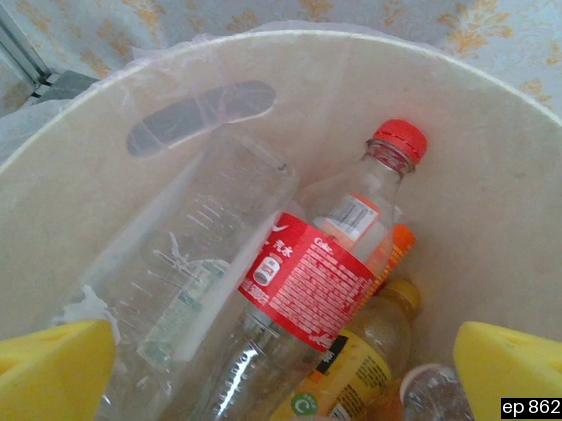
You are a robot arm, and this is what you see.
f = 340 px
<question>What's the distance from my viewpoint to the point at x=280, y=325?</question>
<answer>Approx. 15.3 cm.</answer>
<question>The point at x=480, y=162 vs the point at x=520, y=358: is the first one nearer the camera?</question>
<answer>No.</answer>
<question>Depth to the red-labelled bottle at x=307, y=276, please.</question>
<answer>Approx. 15.5 cm.</answer>
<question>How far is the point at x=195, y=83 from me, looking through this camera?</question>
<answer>Approx. 17.3 cm.</answer>
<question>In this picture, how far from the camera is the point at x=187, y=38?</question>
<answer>Approx. 42.3 cm.</answer>
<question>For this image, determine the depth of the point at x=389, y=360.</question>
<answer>Approx. 24.0 cm.</answer>
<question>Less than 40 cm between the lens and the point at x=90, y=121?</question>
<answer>Yes.</answer>
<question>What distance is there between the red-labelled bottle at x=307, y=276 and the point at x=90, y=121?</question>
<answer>Approx. 12.0 cm.</answer>
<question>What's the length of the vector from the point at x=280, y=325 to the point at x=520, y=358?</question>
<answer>Approx. 9.9 cm.</answer>
